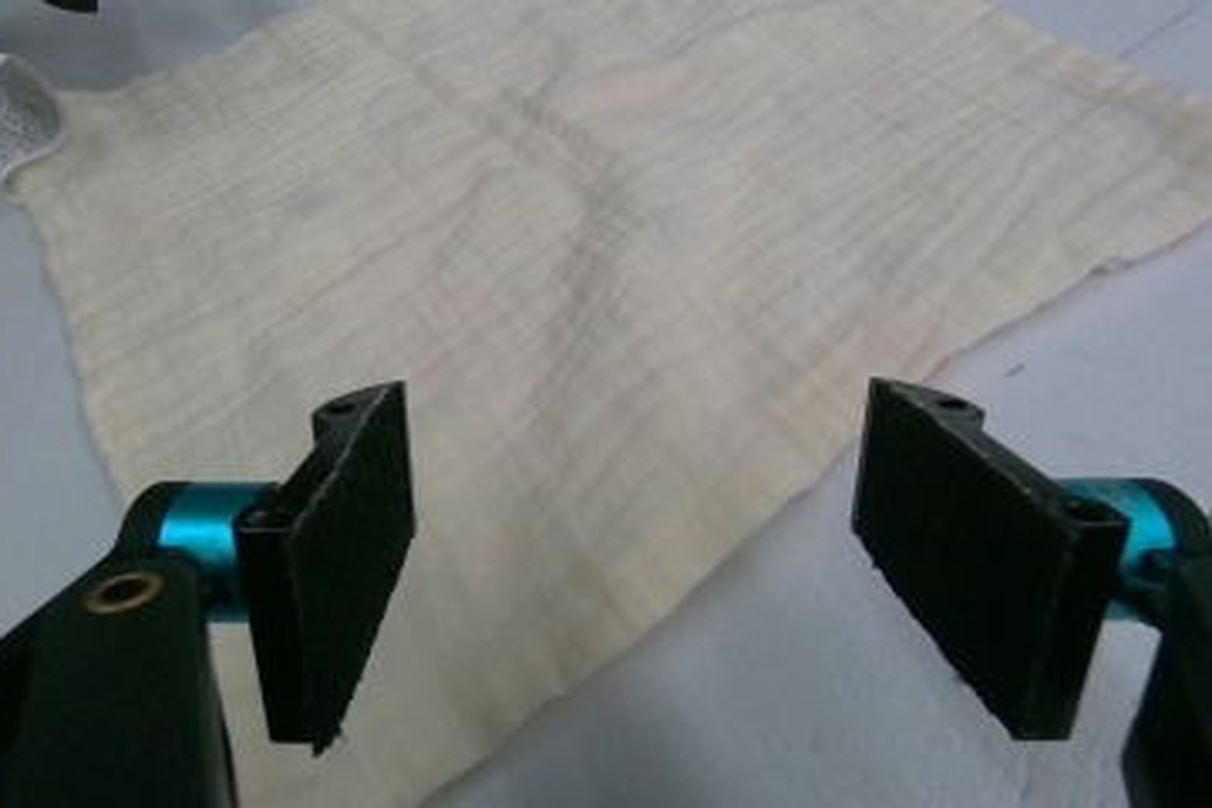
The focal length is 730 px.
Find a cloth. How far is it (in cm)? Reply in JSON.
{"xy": [553, 217], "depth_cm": 20.9}
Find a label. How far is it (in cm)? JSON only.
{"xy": [5, 116], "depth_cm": 26.6}
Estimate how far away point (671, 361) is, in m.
0.172
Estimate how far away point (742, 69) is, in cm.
23.9
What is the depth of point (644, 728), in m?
0.126
